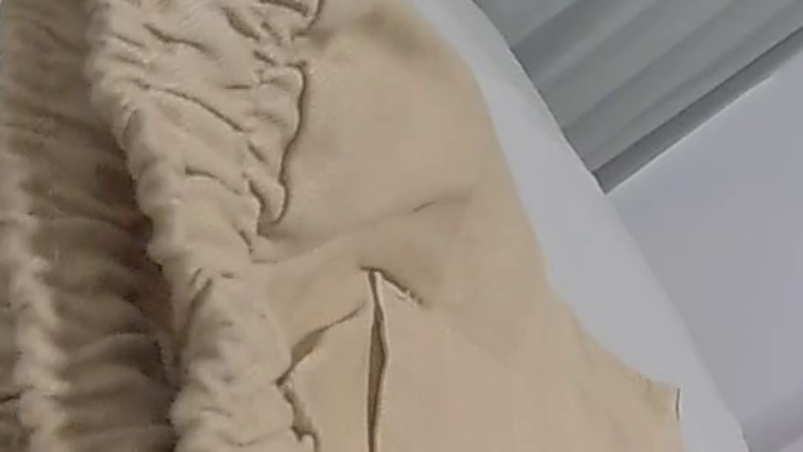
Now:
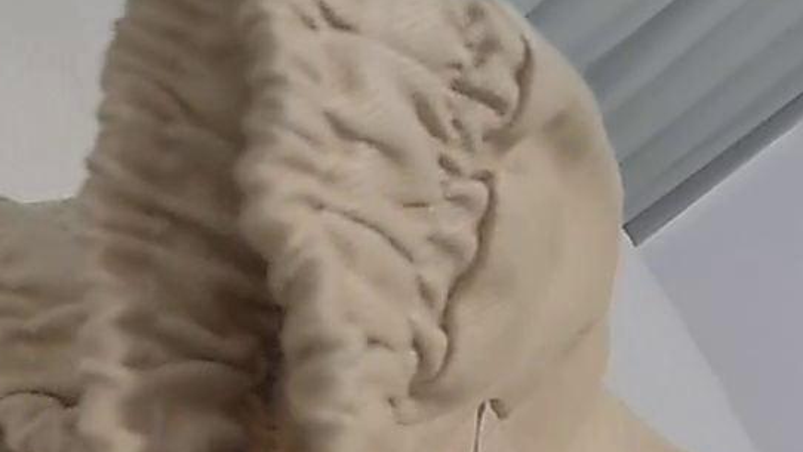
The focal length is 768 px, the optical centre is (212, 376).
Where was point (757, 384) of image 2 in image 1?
[723, 332]
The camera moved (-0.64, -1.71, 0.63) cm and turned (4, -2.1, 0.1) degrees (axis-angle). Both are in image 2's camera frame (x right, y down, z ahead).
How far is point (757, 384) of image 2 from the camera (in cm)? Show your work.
In image 1: (723, 332)
Lens distortion: too large to triangulate
Depth ~ 176.4 cm
